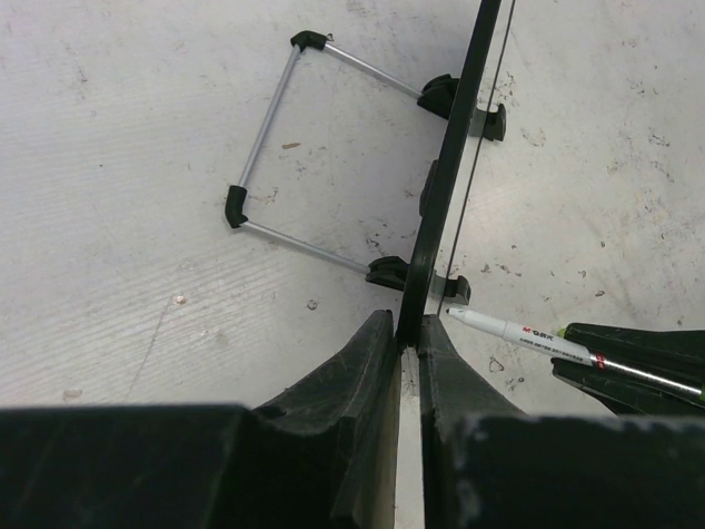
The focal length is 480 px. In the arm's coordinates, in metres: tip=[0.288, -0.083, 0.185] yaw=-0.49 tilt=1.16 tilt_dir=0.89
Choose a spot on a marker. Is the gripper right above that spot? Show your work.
Marker: pixel (519, 334)
Spot straight below the gripper: (306, 350)
Gap right in the picture ≈ 0.081 m
Gap up in the picture ≈ 0.005 m
Picture right, in the arm's axes = (cos(yaw), sin(yaw)) = (cos(-0.49), sin(-0.49)) = (0.882, -0.471)
Picture up, in the arm's axes = (-sin(yaw), cos(yaw)) = (0.471, 0.882)
Move = gap right × picture right + gap up × picture up = 0.081 × (0.882, -0.471) + 0.005 × (0.471, 0.882) = (0.074, -0.034) m
Goal = tip + move = (0.288, -0.083) + (0.074, -0.034) = (0.362, -0.117) m
Distance to move = √(0.074² + (-0.034)²) = 0.081 m
Lined up (within 0.02 m)? 0.081 ≥ 0.02, so no
